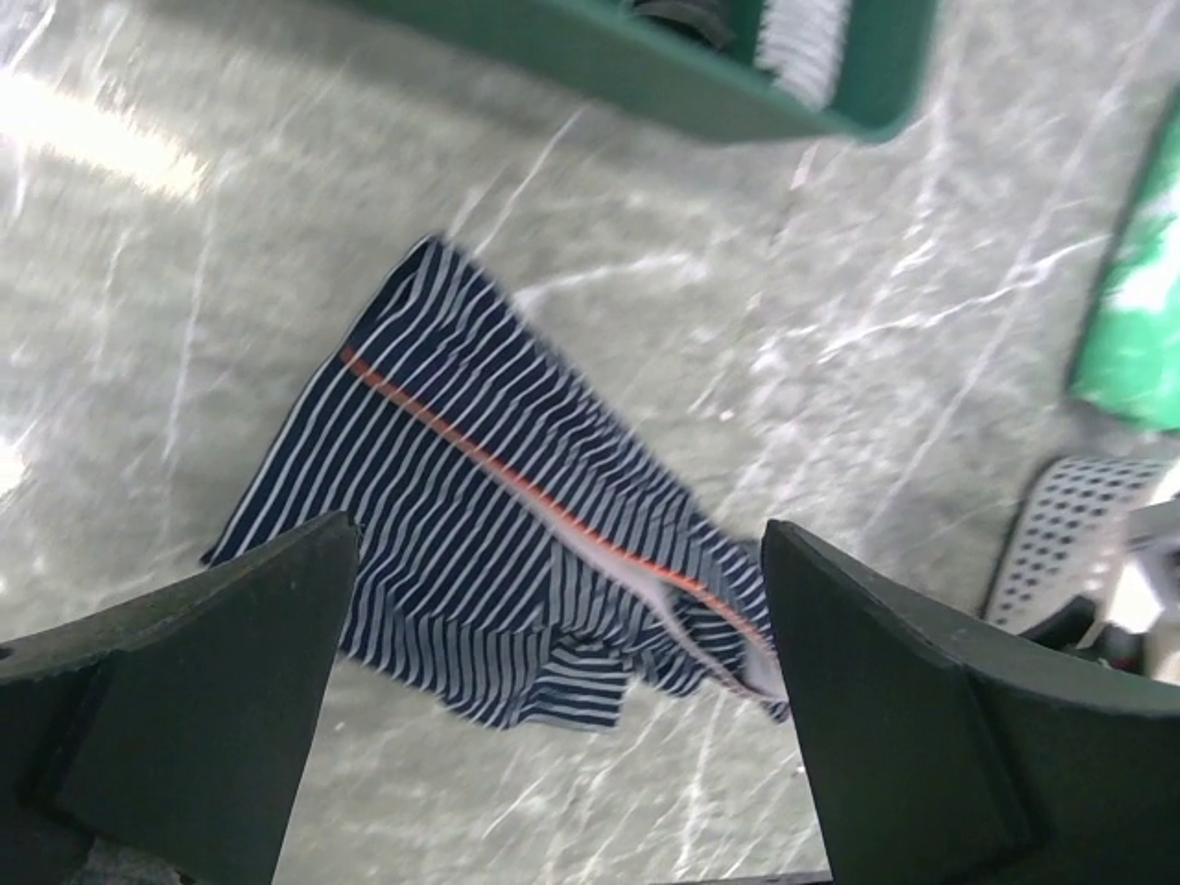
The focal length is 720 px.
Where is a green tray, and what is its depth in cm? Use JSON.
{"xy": [587, 45], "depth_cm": 21.1}
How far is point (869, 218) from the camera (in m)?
0.38
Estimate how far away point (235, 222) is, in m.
0.23
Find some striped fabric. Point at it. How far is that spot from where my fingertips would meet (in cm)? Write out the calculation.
Where the fingertips would meet: pixel (558, 533), depth ≈ 14.9 cm
Striped fabric: pixel (542, 566), depth ≈ 28.9 cm
Ahead = object depth - fingertip depth = 28.9 - 14.9 = 14.0 cm
Right of the fingertips ≈ -1.2 cm
Down from the fingertips ≈ 3.0 cm
Distance = √(ahead² + right² + down²) = √(14.0² + (-1.2)² + 3.0²) = 14.4 cm
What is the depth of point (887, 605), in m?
0.10
